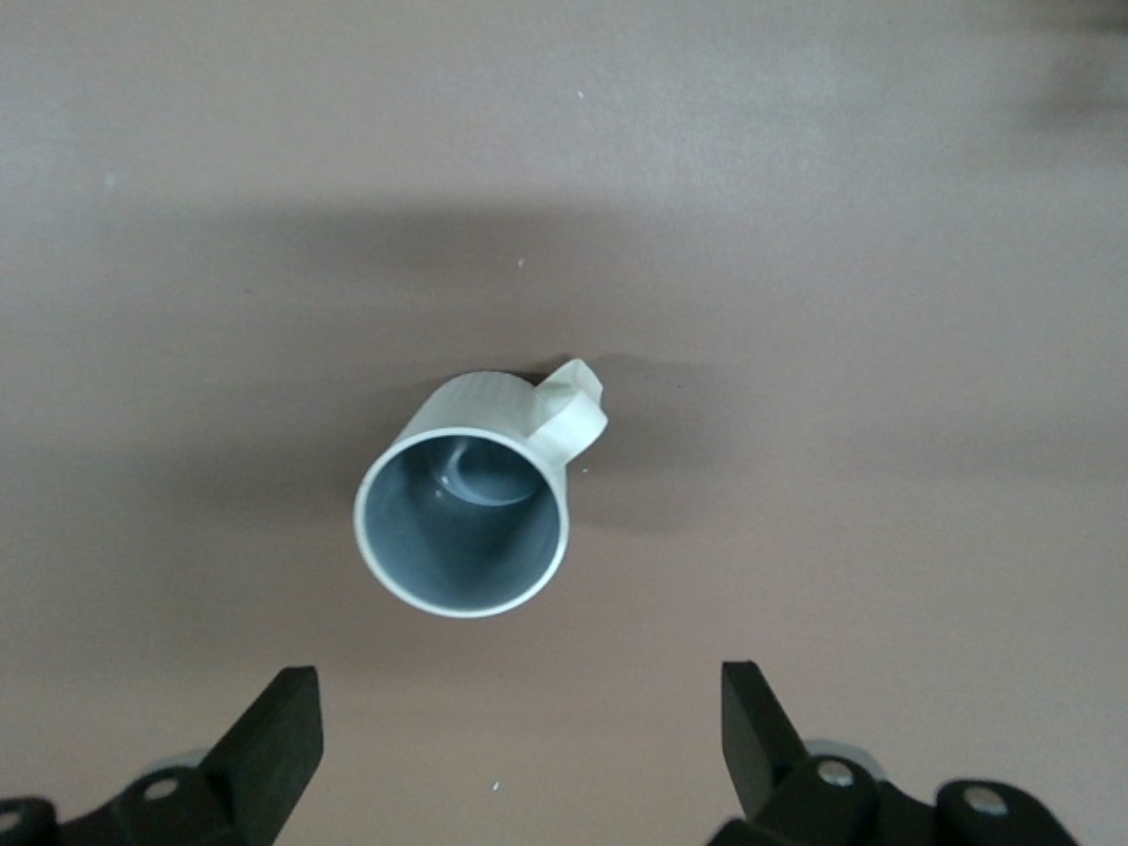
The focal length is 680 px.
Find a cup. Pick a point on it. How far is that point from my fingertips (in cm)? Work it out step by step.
Where the fingertips would meet: pixel (523, 674), depth ~ 16.4 cm
Cup: pixel (460, 515), depth ~ 35.3 cm
Forward = object depth - fingertip depth = 35.3 - 16.4 = 18.9 cm
Right of the fingertips ~ -4.5 cm
Down from the fingertips ~ -1.3 cm
Total distance = sqrt(forward**2 + right**2 + down**2) = sqrt(18.9**2 + (-4.5)**2 + (-1.3)**2) = 19.5 cm
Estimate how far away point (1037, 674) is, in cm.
40.0
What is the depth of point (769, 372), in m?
0.34
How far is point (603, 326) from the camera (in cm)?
33.8
